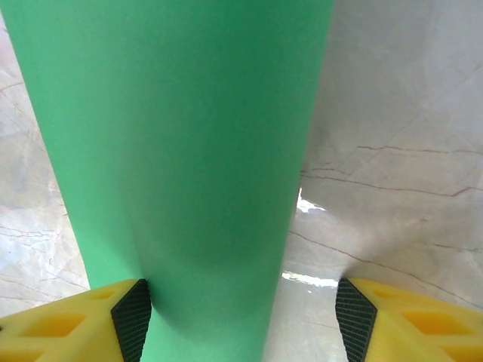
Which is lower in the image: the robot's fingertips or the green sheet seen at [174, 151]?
the robot's fingertips
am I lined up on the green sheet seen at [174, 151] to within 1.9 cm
no
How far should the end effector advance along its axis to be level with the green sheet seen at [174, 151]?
~0.8 cm
